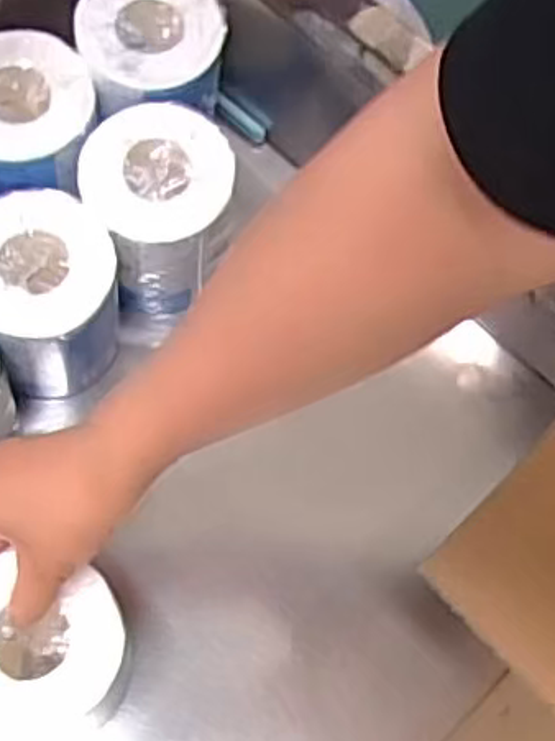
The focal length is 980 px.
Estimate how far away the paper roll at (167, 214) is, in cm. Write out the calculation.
Endpoints: (152, 102), (150, 327)
Physical size ≈ 15.0 cm
Size in the image = √((152 − 150)² + (327 − 102)²) = 225 px
Depth = focal length × physical size / size in the image = 980 × 15.0 / 225 = 65.3 cm
